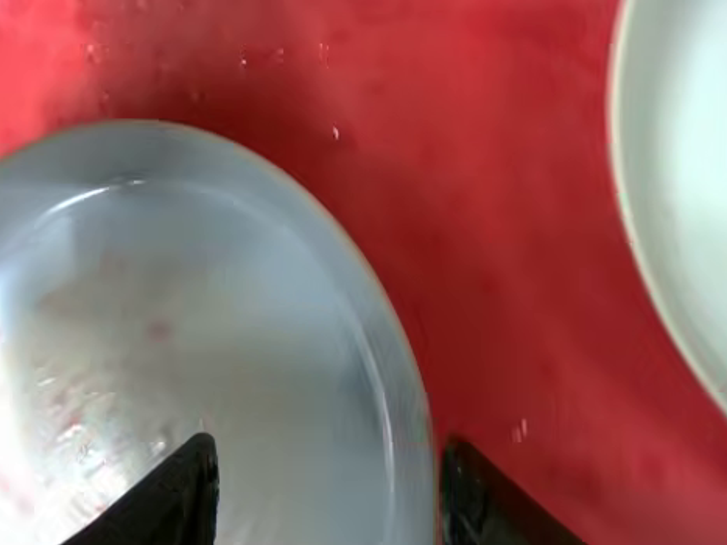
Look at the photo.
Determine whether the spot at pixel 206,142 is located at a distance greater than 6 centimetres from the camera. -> yes
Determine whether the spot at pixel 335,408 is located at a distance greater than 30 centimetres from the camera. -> no
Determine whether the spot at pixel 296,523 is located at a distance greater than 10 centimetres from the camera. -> yes
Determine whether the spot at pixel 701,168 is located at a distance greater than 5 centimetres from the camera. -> yes
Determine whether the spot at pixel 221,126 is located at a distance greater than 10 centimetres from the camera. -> yes
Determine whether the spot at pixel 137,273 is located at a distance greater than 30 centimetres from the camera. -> no
